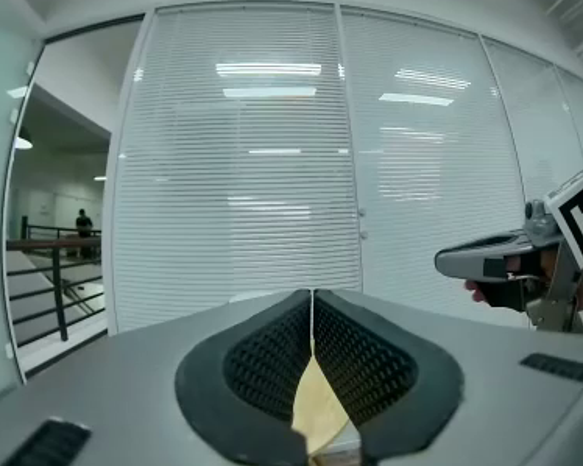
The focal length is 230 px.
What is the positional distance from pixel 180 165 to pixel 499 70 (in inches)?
89.14

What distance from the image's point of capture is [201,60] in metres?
0.999

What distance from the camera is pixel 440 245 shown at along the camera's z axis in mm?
1103

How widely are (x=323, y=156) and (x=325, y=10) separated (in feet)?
3.235

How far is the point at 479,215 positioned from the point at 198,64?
1782 mm

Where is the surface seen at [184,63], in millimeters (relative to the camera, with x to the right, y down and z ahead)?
(-601, -874, 993)

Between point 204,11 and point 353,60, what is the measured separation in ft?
3.165

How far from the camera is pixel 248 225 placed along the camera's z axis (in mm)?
1049

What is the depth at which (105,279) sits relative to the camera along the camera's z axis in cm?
98.9

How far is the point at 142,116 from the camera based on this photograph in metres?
0.991

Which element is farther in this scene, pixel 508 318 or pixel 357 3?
pixel 508 318

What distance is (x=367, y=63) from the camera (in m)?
1.045

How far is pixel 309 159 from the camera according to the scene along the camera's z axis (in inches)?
41.60

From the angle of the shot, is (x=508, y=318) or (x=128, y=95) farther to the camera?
(x=508, y=318)

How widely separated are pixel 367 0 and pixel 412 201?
134.7cm

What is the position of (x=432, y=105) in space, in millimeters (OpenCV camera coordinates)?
(821, -709, 1077)

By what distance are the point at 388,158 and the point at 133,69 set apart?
1.464 metres

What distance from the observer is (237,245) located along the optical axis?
41.29 inches

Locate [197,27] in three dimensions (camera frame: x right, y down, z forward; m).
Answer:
(-0.585, -1.147, 0.983)

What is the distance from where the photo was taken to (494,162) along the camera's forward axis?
1.114 meters
